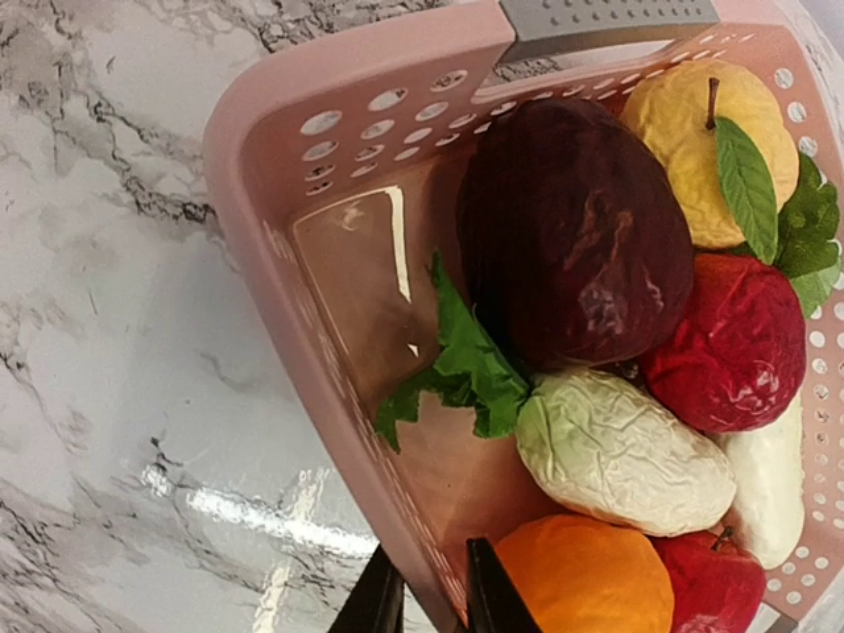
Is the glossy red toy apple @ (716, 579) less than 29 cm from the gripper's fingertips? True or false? true
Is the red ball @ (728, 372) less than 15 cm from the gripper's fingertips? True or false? true
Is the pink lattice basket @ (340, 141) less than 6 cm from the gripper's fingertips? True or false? false
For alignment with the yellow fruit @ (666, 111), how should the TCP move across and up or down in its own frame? right: 7.5 cm and up: 10.0 cm
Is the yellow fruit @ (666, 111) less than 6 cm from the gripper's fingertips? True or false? false
